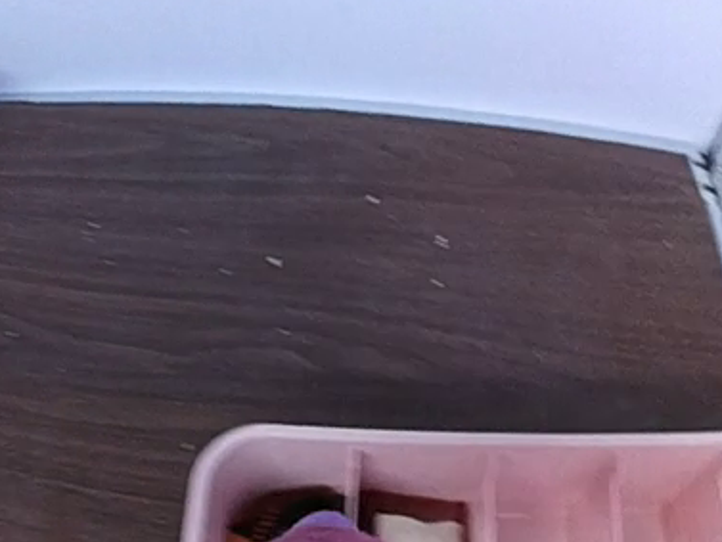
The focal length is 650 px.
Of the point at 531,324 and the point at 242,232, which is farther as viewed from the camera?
the point at 242,232

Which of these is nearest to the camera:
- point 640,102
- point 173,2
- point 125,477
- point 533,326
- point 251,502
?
point 251,502

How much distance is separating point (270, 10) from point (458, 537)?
39.3cm

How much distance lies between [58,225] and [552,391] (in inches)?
14.02

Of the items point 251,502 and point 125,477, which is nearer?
point 251,502

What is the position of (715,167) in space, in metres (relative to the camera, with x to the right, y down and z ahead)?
(0.322, -0.096, 0.527)

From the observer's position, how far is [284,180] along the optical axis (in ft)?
1.537

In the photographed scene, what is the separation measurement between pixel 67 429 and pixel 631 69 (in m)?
0.484

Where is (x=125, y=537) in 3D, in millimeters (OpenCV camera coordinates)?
(-124, 141, 309)

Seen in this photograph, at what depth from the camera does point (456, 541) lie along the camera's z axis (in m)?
0.278

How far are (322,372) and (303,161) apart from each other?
17.7 centimetres

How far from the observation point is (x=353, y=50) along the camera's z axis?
495 mm

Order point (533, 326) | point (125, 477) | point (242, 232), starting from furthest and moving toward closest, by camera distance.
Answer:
point (242, 232) > point (533, 326) > point (125, 477)

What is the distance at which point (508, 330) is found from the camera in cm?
39.7

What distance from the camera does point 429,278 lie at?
16.50 inches

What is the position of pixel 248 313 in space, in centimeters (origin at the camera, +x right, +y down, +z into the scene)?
(-7.0, 2.6, 39.8)

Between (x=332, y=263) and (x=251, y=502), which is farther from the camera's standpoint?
(x=332, y=263)

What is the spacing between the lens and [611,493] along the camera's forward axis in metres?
0.291

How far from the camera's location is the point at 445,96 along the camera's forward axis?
1.709 ft

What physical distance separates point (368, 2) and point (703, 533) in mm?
412

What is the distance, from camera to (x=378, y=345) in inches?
15.25

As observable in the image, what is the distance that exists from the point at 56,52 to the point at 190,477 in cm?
39.6

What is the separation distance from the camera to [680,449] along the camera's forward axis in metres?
0.267
